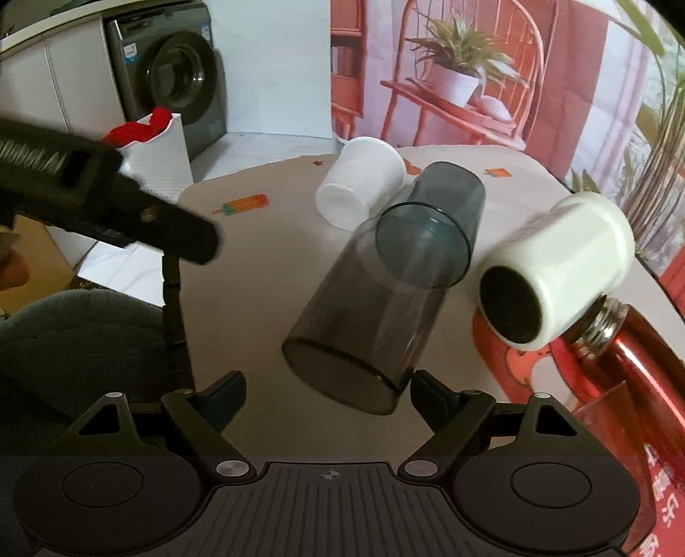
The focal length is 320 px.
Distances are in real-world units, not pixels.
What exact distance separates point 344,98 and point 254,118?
0.786 metres

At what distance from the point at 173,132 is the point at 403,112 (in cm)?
79.9

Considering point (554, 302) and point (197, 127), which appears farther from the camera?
point (197, 127)

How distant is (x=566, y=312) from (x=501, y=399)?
6.7 centimetres

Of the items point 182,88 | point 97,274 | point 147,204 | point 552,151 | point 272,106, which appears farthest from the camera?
point 272,106

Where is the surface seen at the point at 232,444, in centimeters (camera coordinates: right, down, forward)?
(-5.5, 8.0, 15.9)

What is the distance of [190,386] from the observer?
0.178 meters

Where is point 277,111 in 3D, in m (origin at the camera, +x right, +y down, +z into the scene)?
(-0.271, -0.956, 1.399)

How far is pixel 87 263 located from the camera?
0.938 metres

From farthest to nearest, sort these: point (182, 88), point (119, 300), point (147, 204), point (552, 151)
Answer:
point (182, 88), point (552, 151), point (119, 300), point (147, 204)

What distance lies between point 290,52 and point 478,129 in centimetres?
104.9

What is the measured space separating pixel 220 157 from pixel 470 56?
123.7cm

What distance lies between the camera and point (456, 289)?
226 millimetres

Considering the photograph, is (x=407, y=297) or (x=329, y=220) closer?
(x=407, y=297)

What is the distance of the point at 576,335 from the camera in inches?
6.71

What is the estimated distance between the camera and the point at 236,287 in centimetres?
22.6

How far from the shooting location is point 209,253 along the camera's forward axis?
114 millimetres

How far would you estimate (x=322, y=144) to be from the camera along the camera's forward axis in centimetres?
141.2

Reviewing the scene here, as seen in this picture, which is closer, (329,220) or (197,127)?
(329,220)

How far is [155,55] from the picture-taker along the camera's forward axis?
2.719 feet

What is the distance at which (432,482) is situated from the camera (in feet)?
0.174

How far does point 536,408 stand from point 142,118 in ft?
4.634

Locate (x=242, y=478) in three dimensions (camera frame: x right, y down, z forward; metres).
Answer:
(-0.017, 0.034, 0.053)
